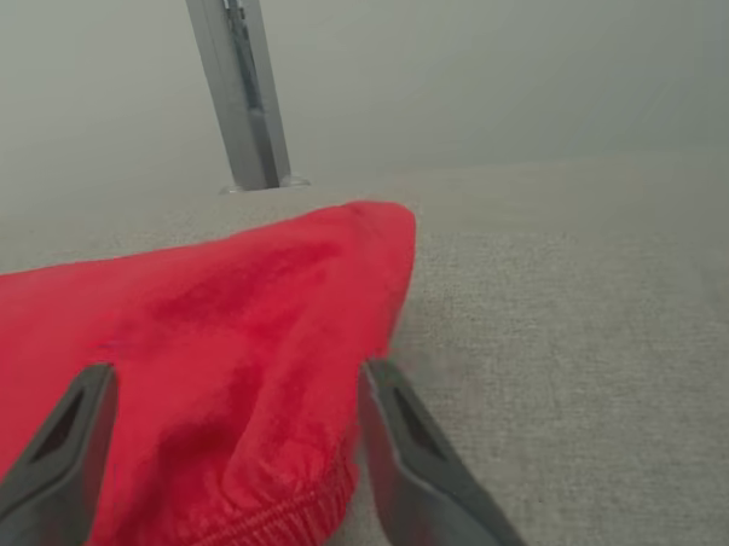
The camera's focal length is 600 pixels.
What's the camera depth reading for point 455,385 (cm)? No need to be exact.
~22 centimeters
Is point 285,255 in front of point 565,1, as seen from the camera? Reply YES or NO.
YES
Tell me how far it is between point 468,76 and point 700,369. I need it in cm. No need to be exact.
~46 centimeters
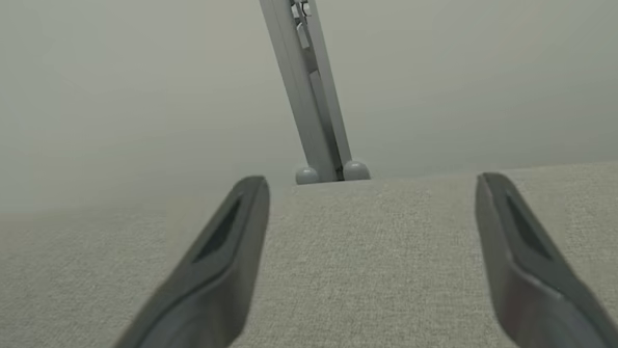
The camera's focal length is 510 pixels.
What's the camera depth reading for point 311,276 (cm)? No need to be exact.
~34 centimeters
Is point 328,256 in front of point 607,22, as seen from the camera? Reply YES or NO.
YES
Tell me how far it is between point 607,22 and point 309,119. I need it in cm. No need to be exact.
~41 centimeters
